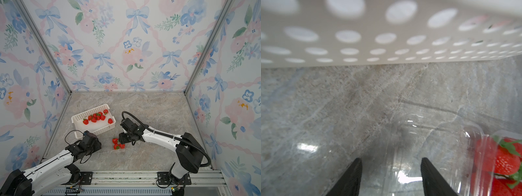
what's the real distance the spot at pixel x=376, y=183 to the spot at pixel x=392, y=147
Answer in a sentence.
I'd say 3.4 cm.
Need depth of the spot at pixel x=376, y=183 from the camera. Answer in a sentence.
Its depth is about 10.2 cm.
The spot at pixel x=319, y=120 is how far from the camera? Tell me briefly.
8.6 cm.
What's the z-distance of the spot at pixel x=392, y=147 from the camera? Answer in a sentence.
It's about 10.6 cm away.
is the spot at pixel x=389, y=111 further away than 4.2 cm from cam
Reply YES or NO.
YES.
